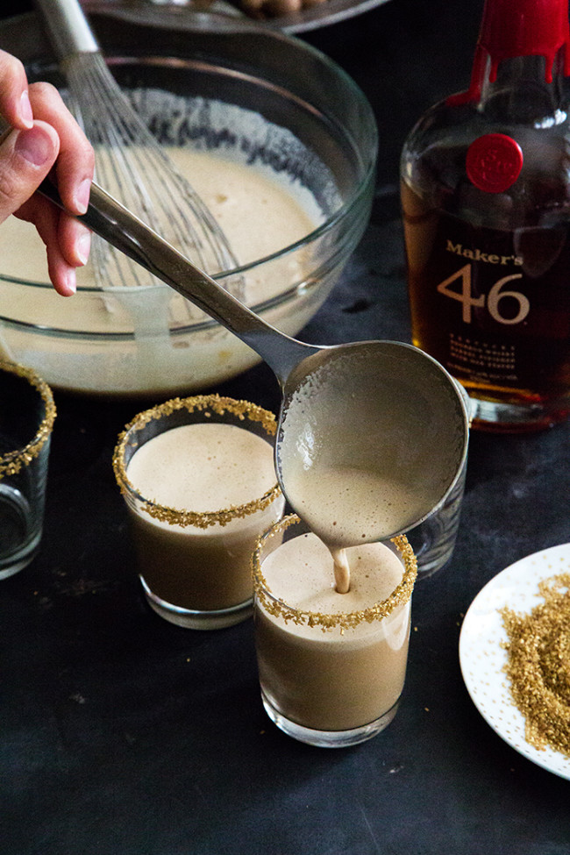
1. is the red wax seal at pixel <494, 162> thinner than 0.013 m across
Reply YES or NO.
NO
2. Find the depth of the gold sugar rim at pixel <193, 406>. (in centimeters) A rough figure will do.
68 cm
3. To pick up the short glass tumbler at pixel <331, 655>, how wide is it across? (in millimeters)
62 mm
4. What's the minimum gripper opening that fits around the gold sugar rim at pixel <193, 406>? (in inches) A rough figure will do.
3 in
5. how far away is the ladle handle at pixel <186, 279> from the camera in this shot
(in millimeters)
595 mm
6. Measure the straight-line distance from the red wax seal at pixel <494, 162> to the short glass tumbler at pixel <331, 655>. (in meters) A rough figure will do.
0.24 m
